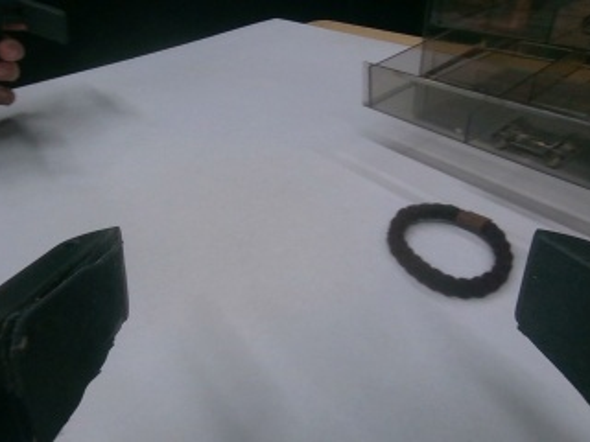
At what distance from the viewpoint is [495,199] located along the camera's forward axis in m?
0.24

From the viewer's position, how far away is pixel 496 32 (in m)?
0.25

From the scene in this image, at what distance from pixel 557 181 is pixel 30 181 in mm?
365

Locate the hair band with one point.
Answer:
(450, 249)

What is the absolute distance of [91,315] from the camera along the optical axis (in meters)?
0.07

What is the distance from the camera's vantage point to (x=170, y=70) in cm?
48.4

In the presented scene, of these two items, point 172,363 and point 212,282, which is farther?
point 212,282

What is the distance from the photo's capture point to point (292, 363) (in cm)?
16.4

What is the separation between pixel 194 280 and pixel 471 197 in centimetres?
16.7

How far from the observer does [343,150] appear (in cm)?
29.9

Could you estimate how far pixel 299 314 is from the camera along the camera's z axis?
184mm

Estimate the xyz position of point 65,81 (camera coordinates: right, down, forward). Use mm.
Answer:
(-285, -173, 484)

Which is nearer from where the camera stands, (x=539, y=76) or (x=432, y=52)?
(x=539, y=76)

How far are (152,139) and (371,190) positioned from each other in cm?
19.6

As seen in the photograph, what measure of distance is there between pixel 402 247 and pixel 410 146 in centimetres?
11.6

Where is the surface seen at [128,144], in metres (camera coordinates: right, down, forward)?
(-0.141, -0.065, 0.333)

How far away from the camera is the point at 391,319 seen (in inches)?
7.01

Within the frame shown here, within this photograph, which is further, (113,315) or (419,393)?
(419,393)

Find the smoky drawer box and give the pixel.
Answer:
(554, 102)
